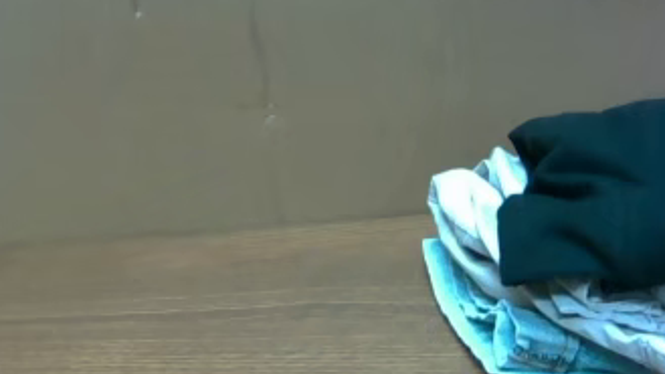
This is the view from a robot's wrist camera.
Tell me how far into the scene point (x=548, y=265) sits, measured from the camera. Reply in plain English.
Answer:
From the viewpoint of this photo, point (x=548, y=265) is 35.2 cm away.
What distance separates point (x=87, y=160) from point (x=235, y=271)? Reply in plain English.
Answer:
As the crow flies, point (x=87, y=160) to point (x=235, y=271) is 20.0 cm.
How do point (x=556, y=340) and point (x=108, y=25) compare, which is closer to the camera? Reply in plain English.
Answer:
Between point (x=556, y=340) and point (x=108, y=25), the lens is nearest to point (x=556, y=340).
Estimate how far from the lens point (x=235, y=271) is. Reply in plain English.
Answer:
The z-distance from the camera to point (x=235, y=271) is 56.8 cm.
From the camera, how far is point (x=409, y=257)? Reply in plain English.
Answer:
From where the picture was taken, point (x=409, y=257) is about 55.9 cm away.
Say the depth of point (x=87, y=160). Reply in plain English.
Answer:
The estimated depth of point (x=87, y=160) from the camera is 63.3 cm.
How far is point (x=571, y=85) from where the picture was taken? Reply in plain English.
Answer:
In this image, the depth of point (x=571, y=85) is roughly 58.4 cm.
